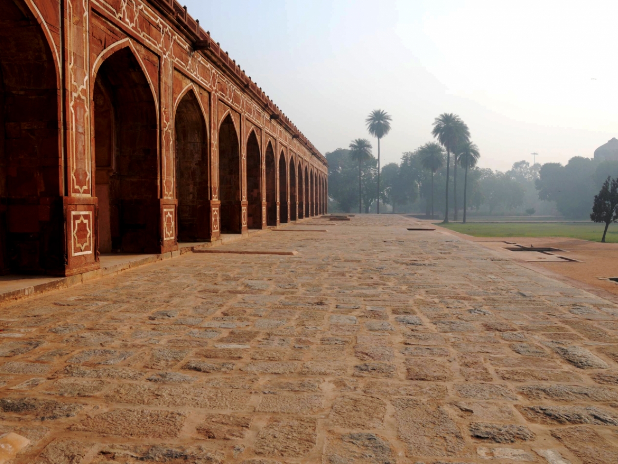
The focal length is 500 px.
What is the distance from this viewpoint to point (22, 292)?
554 cm

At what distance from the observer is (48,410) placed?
2.59 meters

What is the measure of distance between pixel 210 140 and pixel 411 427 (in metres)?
11.1

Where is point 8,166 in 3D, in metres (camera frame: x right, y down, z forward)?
(-3.96, -0.87, 6.58)

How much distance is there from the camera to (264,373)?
10.5 feet

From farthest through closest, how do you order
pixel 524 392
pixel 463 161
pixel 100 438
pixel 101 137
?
pixel 463 161 → pixel 101 137 → pixel 524 392 → pixel 100 438

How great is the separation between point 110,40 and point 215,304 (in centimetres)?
518

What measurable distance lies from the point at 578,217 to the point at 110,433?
246ft

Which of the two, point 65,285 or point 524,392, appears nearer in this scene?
point 524,392

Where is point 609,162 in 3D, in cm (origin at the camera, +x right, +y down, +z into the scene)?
(3837, -891, 6481)

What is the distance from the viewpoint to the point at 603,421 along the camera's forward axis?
250cm

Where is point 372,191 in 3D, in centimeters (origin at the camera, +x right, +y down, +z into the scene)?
(902, -586, 7214)

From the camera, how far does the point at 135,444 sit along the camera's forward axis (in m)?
2.25

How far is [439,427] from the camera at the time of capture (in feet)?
7.98

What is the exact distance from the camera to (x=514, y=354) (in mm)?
3600

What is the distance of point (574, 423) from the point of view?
2.49m

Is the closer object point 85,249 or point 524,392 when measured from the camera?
point 524,392

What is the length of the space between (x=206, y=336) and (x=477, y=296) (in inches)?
130

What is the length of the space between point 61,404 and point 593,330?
404 cm

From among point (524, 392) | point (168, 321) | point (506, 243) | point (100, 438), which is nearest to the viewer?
point (100, 438)

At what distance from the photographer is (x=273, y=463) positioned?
6.89 ft

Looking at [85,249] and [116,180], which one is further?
[116,180]

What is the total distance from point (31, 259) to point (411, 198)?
7406 cm
